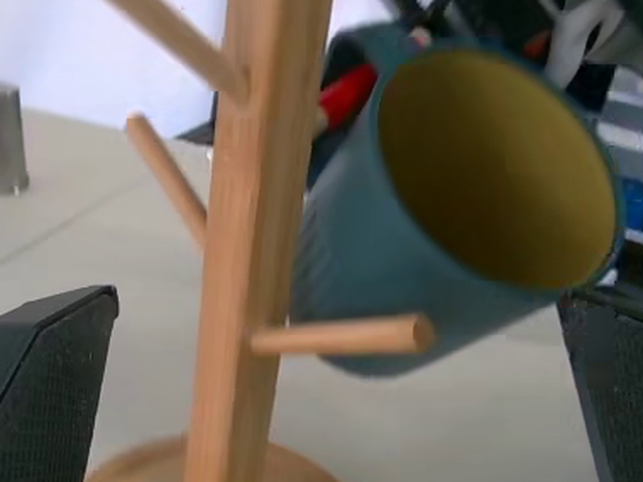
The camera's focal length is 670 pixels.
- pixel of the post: x=256, y=185
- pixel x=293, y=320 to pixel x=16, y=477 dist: 18 centimeters
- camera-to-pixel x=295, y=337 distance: 19 centimeters
